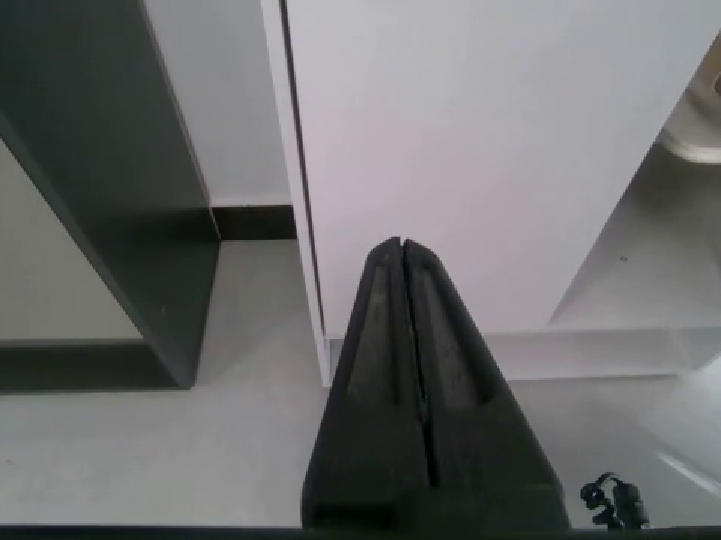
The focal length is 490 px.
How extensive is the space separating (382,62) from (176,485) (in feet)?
1.88

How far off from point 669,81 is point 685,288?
1.237 ft

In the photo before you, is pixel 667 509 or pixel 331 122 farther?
pixel 667 509

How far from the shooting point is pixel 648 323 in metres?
0.59

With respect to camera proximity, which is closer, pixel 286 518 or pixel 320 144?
pixel 320 144

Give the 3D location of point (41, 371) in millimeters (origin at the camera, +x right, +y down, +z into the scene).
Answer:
(-456, 145, 697)

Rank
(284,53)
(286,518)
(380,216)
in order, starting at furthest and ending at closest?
(286,518)
(380,216)
(284,53)

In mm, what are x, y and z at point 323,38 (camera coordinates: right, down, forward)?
(-23, -143, 303)

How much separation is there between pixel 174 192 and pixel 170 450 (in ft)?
1.14

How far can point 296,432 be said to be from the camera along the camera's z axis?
66.7cm

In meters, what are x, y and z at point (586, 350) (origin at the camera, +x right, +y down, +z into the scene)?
(0.322, 0.115, 0.698)

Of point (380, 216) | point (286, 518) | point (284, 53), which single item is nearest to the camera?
point (284, 53)

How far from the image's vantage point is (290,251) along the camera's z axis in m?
0.85

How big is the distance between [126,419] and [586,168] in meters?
0.65

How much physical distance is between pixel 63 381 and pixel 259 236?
1.203 feet

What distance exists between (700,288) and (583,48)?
1.461ft

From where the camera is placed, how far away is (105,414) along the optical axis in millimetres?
682

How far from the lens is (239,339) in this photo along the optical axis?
0.75m

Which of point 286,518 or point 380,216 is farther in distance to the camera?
point 286,518

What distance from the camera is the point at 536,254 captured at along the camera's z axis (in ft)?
1.56

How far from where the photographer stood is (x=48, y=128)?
15.52 inches

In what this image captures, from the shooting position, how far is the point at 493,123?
0.36 meters

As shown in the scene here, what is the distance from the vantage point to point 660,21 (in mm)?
299
